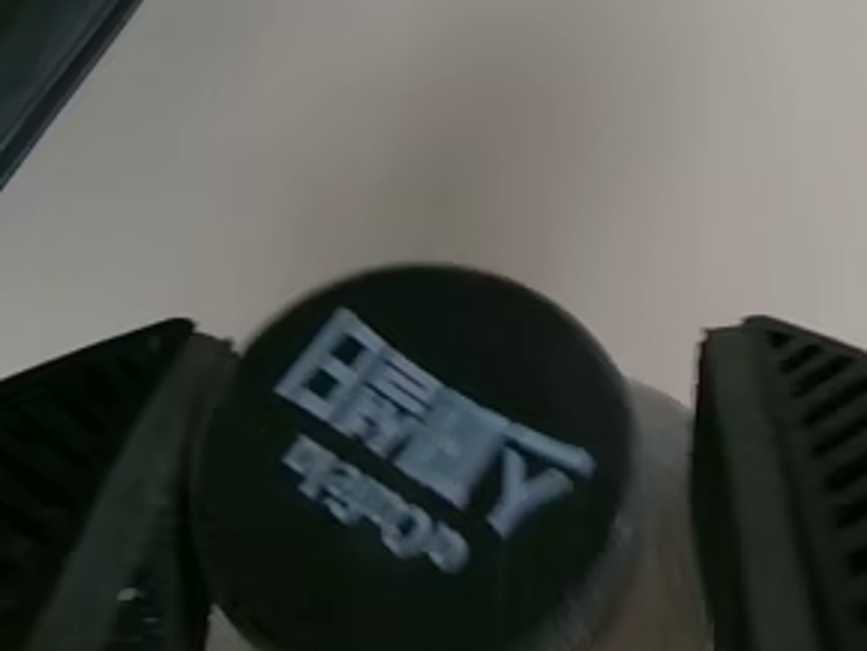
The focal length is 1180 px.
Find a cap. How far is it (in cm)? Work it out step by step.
Location: (412, 457)
Edges: (227, 391), (602, 566)
Size in the image = sqrt((602 - 227)^2 + (566 - 391)^2) = 414 px
True size: about 3.7 cm
Depth = focal length * true size / size in the image = 1180 * 3.7 / 414 = 10.5 cm
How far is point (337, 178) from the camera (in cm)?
30.3
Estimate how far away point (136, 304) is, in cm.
28.6
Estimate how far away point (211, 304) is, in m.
0.29
